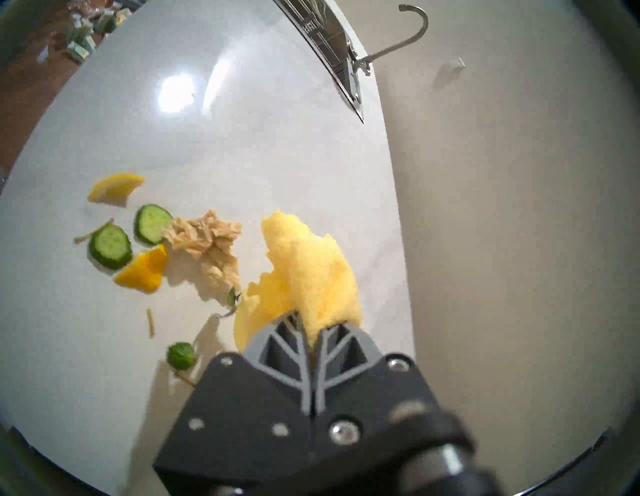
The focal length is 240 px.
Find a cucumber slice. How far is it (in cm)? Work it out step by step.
Position in the image: (154, 219)
Edge pixels: (136, 215), (163, 230)
Size in the image = √((163 − 136)² + (230 − 215)²) = 31 px
Physical size ≈ 2.1 cm
Depth = focal length × physical size / size in the image = 240 × 2.1 / 31 = 16.3 cm
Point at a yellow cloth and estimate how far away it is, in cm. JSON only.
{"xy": [312, 279], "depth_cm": 10.0}
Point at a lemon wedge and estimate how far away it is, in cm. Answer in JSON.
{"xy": [116, 186], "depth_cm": 14.8}
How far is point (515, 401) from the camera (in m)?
0.598
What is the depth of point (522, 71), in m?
0.790
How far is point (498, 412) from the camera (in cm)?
61.6
